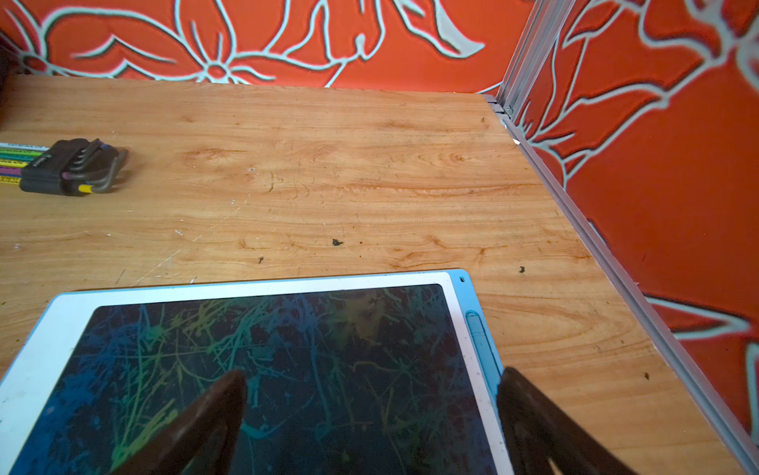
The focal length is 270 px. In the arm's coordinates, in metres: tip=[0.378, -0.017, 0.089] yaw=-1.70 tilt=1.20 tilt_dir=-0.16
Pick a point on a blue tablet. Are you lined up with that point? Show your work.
Blue tablet: at (255, 341)
Spot straight below the gripper: (366, 421)
Offset right in the picture ~ -0.070 m
Offset up in the picture ~ 0.038 m
Picture right, in the arm's axes = (cos(yaw), sin(yaw)) = (cos(-1.70), sin(-1.70)) = (-0.129, -0.992)
Picture up, in the arm's axes = (-sin(yaw), cos(yaw)) = (0.992, -0.129)
Move = offset right * picture right + offset up * picture up = -0.070 * (-0.129, -0.992) + 0.038 * (0.992, -0.129) = (0.047, 0.065) m
Target = tip + move = (0.378, -0.017) + (0.047, 0.065) = (0.425, 0.048) m
Distance to move = sqrt(0.047**2 + 0.065**2) = 0.080 m
Lined up (within 0.02 m)? 0.080 >= 0.02, so no
